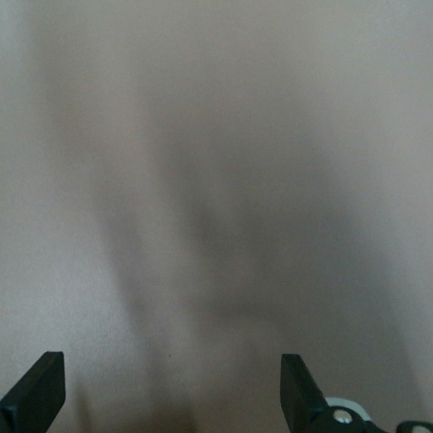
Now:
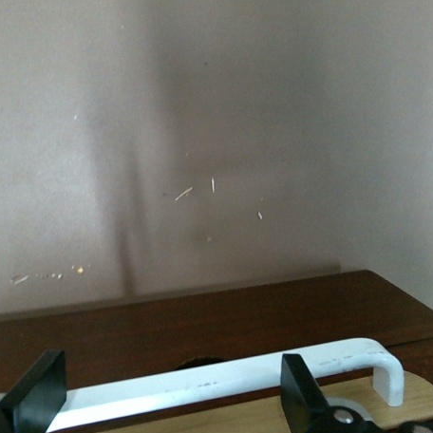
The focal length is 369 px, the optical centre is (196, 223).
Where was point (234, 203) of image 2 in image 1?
out of view
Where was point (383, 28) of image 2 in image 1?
[328, 287]
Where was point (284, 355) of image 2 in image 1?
on the gripper
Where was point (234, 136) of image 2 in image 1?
[212, 418]
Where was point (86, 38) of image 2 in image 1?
hidden
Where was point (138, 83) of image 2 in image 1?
[113, 390]
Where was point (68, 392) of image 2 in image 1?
moved
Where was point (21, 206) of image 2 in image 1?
out of view
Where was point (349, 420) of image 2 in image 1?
on the gripper
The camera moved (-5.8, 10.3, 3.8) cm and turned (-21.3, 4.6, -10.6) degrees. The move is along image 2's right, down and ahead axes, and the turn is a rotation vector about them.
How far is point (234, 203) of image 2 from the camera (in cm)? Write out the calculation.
In image 1: out of view, so can't triangulate
Estimated depth ≈ 29.8 cm
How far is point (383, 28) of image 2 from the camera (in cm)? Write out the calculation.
In image 1: (328, 287)
Lens distortion: small
With the camera's turn undone = (328, 287) rotated by (21.3, -4.6, 10.6) degrees = (294, 169)
Shift in y = 169 - 28 = 141 px
Pixels from centre = 169 - 223 = -54 px
Depth = (focal length × move down - pixels from centre × move ahead) / shift = (369 × 10.3 - (-54) × 3.8) / 141 = (3800.7 - (-205.2)) / 141 = 4005.9 / 141 = 28.4 cm
